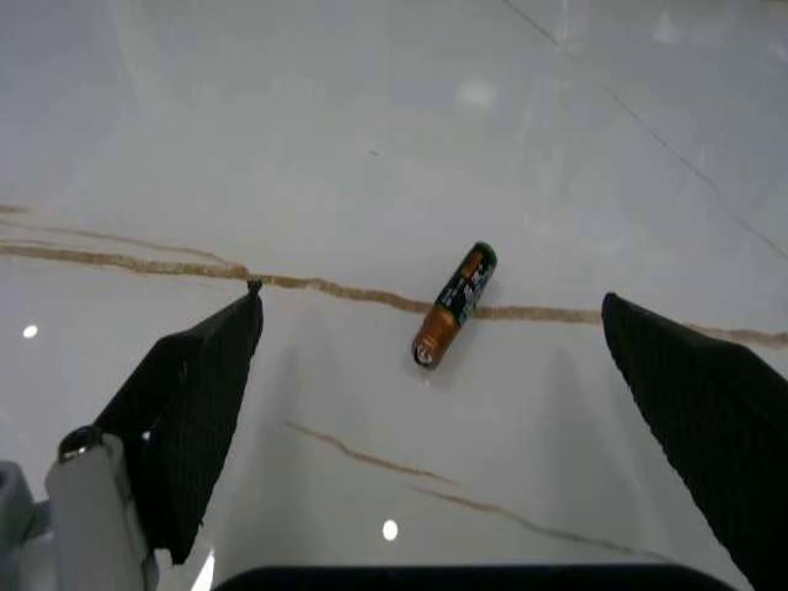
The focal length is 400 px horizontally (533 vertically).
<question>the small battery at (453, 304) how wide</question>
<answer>0.011 metres.</answer>
